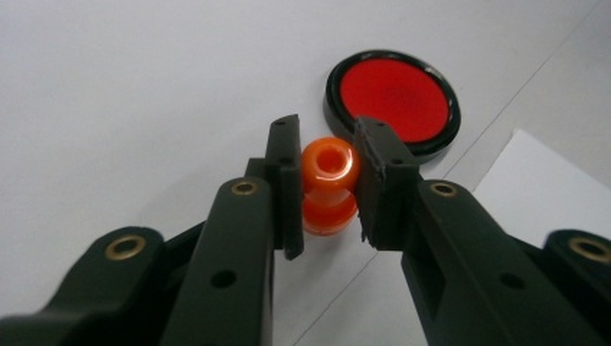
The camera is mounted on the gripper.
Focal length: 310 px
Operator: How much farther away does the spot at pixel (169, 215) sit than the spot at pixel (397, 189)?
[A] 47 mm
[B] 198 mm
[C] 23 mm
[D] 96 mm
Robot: A
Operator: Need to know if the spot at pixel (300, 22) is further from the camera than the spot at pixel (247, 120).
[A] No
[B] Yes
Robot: B
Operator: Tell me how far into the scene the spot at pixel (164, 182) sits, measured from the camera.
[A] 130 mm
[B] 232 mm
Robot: A
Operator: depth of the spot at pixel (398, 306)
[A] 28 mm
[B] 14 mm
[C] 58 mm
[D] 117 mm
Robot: D
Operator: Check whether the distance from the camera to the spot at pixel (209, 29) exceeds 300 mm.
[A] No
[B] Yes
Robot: A
